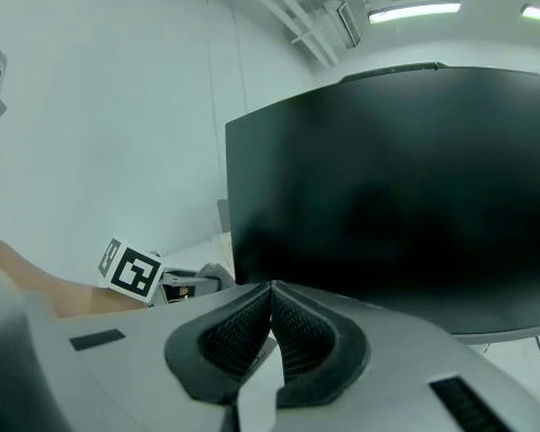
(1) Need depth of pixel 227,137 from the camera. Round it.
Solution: 11in.
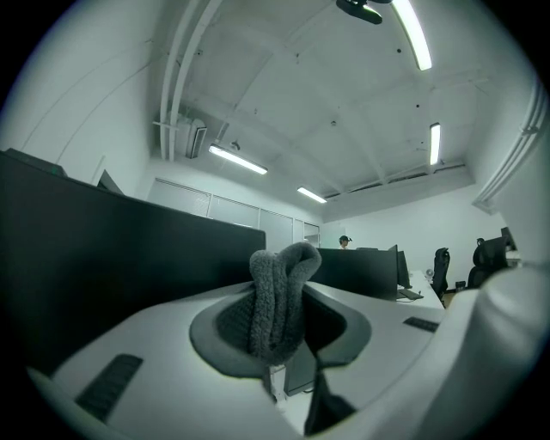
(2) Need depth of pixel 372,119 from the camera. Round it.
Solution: 68in.
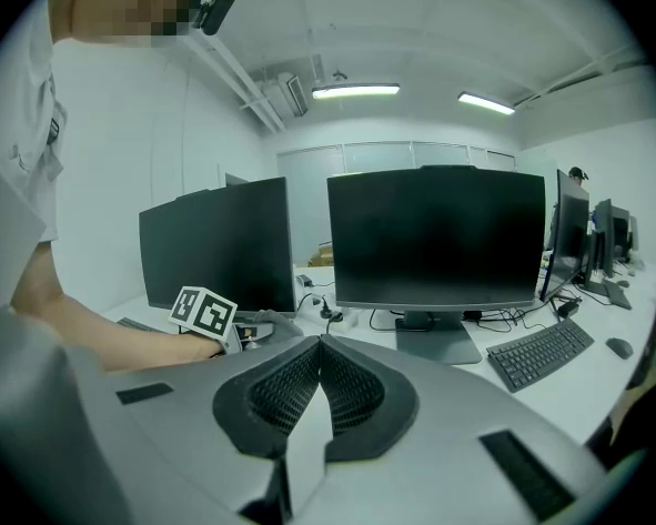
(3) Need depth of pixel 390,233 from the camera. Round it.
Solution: 14in.
